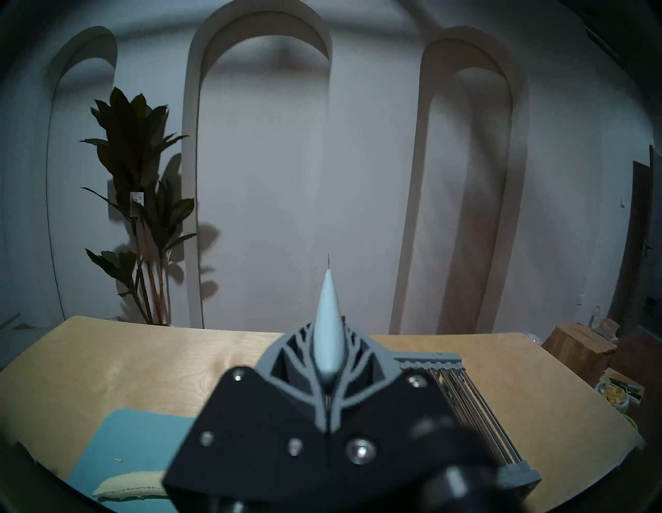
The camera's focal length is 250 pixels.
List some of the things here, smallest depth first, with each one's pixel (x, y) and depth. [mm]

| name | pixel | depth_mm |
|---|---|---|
| blue cutting board | [127, 440] | 262 |
| green potted plant | [135, 140] | 1055 |

